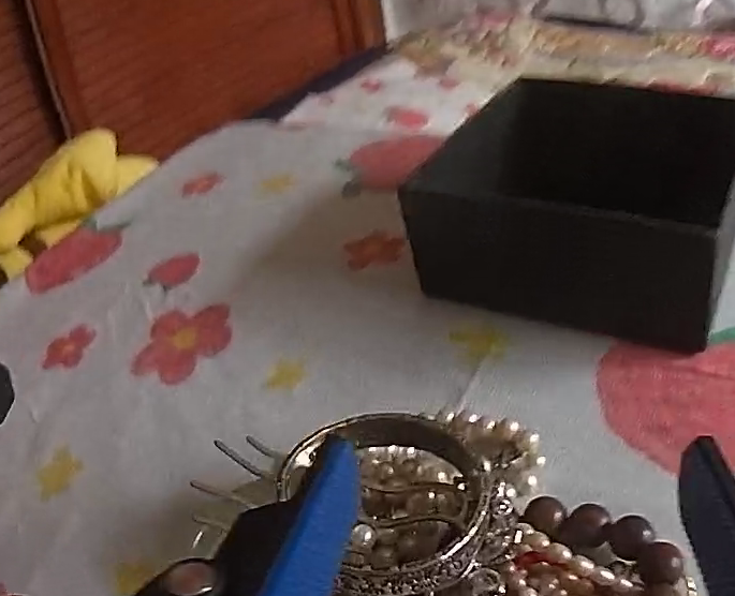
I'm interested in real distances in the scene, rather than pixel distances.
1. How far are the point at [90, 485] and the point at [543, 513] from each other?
approx. 18.1 cm
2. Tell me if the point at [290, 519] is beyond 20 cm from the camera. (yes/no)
no
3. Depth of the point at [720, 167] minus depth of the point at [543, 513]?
approx. 10.7 cm
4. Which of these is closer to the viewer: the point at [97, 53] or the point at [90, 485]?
the point at [90, 485]
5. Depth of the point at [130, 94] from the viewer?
approx. 97.9 cm
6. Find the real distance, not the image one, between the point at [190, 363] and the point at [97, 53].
approx. 80.1 cm
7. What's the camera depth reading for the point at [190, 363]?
approx. 29.6 cm
